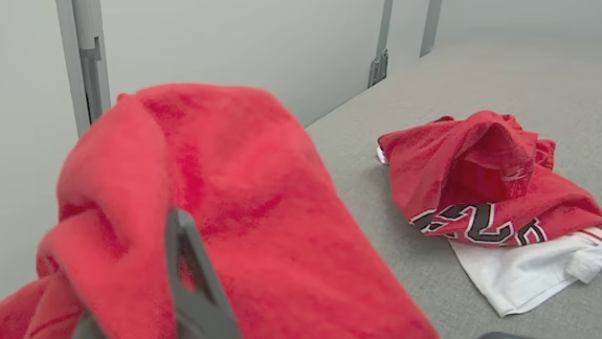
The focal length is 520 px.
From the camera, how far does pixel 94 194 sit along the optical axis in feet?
0.297

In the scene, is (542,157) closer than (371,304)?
No

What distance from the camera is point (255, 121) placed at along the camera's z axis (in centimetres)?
12.8

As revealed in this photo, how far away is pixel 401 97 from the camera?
895 millimetres

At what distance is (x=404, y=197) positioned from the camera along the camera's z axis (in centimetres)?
54.1

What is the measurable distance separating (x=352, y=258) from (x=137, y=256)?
0.174ft

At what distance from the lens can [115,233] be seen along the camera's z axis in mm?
86

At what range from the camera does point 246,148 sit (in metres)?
0.123

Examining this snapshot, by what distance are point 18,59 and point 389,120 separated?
52.1 centimetres

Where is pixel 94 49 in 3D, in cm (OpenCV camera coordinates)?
(-28.5, -17.1, 68.2)

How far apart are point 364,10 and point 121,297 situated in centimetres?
143.7

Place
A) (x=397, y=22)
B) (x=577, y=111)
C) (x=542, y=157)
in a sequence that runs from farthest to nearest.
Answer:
(x=397, y=22) > (x=577, y=111) > (x=542, y=157)

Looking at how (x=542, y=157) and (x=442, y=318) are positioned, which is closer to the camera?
(x=442, y=318)

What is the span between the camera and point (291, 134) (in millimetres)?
131

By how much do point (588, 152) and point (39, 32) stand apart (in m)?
0.695

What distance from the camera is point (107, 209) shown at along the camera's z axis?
8.8 cm

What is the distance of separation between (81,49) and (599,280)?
0.632 metres

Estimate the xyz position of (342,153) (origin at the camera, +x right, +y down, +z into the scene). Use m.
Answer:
(0.050, -0.021, 0.700)

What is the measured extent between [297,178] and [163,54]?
0.745 meters

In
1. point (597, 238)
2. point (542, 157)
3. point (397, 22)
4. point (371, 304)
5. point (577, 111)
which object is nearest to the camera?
point (371, 304)

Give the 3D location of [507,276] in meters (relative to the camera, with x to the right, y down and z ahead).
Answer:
(0.171, 0.092, 0.490)

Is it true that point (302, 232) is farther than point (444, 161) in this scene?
No

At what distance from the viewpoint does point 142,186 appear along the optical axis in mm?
92
